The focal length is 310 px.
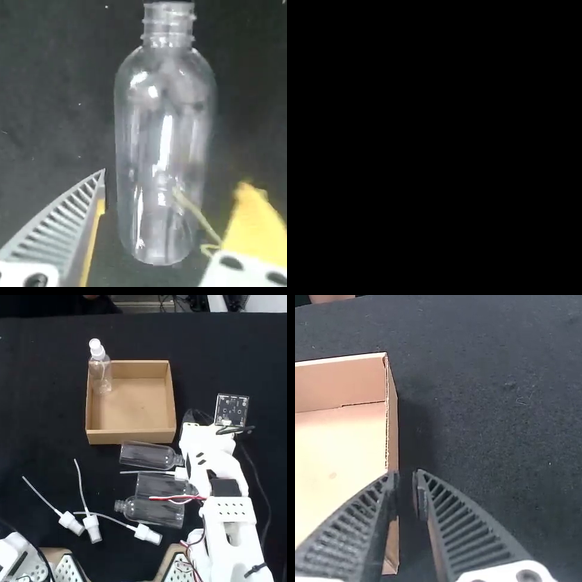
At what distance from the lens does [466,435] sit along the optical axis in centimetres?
25.3

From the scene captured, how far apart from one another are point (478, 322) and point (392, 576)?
0.257 m

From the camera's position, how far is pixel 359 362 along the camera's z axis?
24.3 centimetres

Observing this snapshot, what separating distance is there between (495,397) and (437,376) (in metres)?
0.059

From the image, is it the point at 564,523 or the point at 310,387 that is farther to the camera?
the point at 310,387

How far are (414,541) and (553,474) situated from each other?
0.109 meters

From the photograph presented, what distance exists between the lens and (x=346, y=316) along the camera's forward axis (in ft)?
1.187

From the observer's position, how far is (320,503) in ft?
0.760

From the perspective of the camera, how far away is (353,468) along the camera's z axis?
0.246m

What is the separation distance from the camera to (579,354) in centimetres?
29.1

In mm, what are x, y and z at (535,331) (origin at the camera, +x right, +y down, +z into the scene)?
(96, -106, 314)

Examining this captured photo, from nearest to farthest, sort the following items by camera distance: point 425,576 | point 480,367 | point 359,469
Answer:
point 425,576 < point 359,469 < point 480,367

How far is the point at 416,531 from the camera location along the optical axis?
0.213m

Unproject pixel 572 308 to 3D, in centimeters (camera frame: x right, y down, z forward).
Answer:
(13.8, -13.5, 32.9)

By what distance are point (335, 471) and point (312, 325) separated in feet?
0.672

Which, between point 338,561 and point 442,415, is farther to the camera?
point 442,415

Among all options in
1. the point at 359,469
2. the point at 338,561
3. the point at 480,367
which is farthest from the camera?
the point at 480,367

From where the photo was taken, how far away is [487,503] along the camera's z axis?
220mm

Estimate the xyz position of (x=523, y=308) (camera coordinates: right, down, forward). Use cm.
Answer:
(9.1, -13.9, 33.7)

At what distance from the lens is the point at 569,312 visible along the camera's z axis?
324 millimetres

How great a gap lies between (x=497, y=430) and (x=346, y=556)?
0.183 metres

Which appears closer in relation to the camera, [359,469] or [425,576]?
[425,576]

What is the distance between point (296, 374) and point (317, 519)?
11.6 cm
